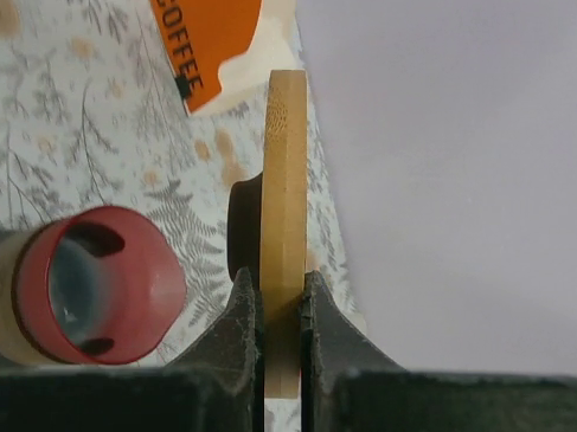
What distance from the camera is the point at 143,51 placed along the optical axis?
0.432 metres

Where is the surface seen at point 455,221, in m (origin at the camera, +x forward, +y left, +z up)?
(0.639, -0.231, -0.008)

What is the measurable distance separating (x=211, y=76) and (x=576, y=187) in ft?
1.489

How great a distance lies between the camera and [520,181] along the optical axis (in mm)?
594

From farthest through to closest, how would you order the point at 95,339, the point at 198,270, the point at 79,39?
the point at 198,270 → the point at 79,39 → the point at 95,339

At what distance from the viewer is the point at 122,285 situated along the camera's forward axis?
0.251 metres

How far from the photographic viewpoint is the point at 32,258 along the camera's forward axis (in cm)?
19.1

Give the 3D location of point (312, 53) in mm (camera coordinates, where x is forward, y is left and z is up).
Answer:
(718, -36, 249)

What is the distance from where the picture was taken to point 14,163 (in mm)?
310

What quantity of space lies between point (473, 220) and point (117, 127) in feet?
1.533

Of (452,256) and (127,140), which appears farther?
(452,256)

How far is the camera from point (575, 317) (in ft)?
1.898

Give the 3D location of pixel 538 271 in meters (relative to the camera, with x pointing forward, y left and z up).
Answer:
(0.594, -0.324, -0.072)

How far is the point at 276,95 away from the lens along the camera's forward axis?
13.6 centimetres

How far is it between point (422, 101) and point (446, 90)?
0.034 meters

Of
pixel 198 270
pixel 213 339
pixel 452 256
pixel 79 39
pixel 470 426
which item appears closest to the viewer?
pixel 470 426

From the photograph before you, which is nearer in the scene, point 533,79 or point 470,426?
point 470,426

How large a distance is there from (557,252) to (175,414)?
0.652 meters

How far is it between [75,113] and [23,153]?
5.8 cm

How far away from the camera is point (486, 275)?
24.66 inches

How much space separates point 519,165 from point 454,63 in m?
0.159

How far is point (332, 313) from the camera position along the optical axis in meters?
0.106

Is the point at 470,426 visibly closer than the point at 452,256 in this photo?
Yes
